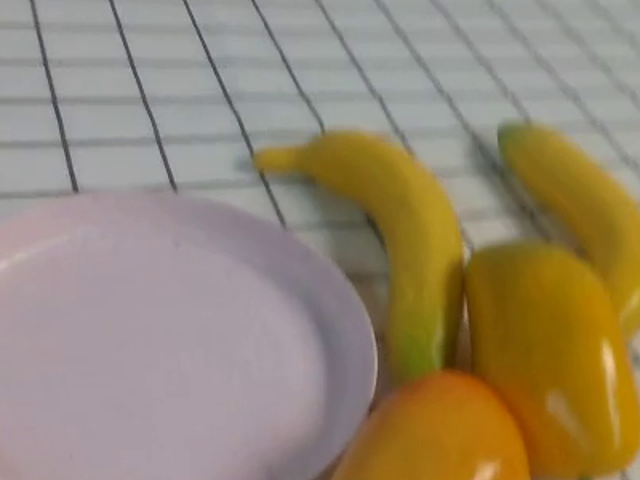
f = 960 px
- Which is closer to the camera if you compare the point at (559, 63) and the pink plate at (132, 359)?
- The closer one is the pink plate at (132, 359).
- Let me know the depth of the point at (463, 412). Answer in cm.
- About 34.3 centimetres.
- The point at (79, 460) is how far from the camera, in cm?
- Looks like 36.0 centimetres.
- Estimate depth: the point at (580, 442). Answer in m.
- Roughly 0.355 metres from the viewpoint.
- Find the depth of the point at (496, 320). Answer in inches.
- Somewhere near 15.3 inches.
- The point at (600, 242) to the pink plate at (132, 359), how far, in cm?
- Estimated: 23.8 centimetres.
